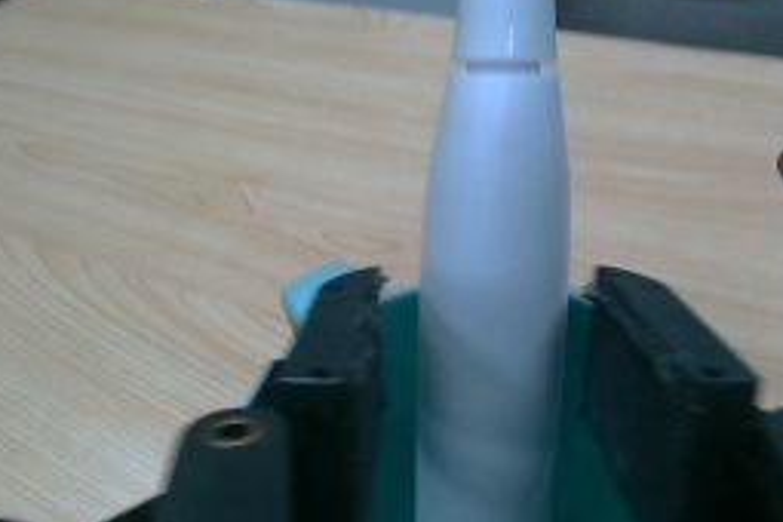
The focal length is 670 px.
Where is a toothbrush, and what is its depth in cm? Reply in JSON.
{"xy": [492, 274], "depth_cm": 8.9}
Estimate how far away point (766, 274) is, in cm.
24.7
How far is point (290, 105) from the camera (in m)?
0.350
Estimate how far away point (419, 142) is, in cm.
31.8
